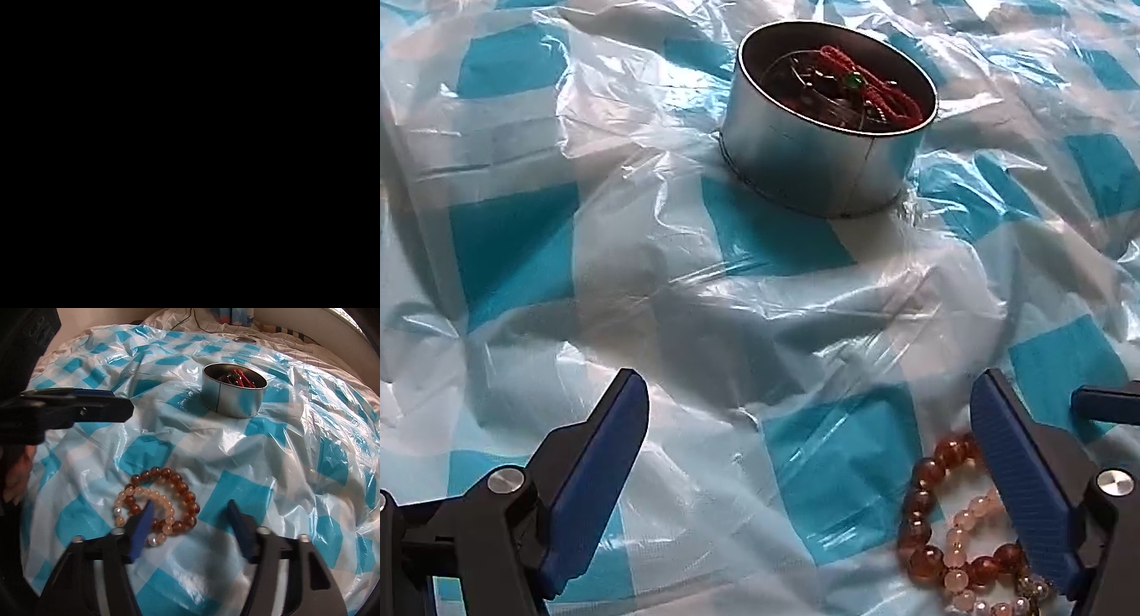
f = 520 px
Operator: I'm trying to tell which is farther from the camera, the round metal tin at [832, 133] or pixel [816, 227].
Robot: pixel [816, 227]
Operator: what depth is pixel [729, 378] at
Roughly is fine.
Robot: 177 mm
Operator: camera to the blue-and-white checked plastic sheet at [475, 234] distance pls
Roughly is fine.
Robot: 184 mm
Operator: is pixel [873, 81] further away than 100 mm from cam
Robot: yes
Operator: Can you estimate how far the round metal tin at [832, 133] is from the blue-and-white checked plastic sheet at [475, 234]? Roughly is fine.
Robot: 149 mm
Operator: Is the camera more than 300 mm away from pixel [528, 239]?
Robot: no
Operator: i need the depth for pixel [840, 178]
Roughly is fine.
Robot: 211 mm
